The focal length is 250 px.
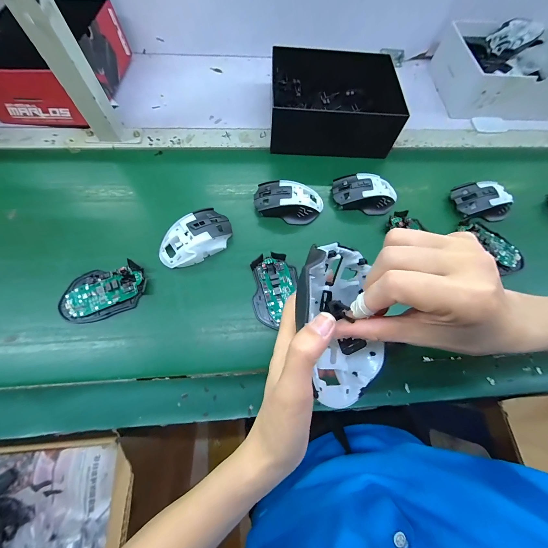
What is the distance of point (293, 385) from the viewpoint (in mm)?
147

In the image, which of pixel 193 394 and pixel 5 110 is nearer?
pixel 193 394

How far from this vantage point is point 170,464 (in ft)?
2.050

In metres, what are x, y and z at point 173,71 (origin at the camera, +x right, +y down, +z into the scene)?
(-0.225, -0.451, 0.557)

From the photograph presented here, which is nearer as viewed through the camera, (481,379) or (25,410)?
(25,410)

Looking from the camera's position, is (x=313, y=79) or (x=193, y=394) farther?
(x=313, y=79)

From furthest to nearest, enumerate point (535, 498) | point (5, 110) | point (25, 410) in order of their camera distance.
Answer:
point (5, 110) > point (25, 410) > point (535, 498)

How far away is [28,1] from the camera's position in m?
0.287

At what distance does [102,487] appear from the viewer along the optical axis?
0.448 metres

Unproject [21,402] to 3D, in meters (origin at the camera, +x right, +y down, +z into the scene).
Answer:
(-0.306, 0.156, 0.303)

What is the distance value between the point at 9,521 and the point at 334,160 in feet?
2.868

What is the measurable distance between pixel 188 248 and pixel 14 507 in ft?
1.829

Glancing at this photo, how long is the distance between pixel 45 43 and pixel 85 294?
1.074 ft

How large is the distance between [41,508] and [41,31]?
0.731m

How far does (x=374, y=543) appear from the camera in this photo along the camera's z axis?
194 mm

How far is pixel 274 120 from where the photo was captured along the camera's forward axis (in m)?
0.422

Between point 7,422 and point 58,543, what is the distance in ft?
0.893

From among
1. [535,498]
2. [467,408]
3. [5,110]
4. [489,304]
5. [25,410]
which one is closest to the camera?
[489,304]

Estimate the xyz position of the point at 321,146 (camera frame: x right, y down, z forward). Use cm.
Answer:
(8.7, -23.5, 45.8)

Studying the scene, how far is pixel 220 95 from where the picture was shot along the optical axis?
538 mm

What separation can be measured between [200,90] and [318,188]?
0.347 m

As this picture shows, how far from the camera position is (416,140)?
19.98 inches

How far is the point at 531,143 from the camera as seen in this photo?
1.739 feet
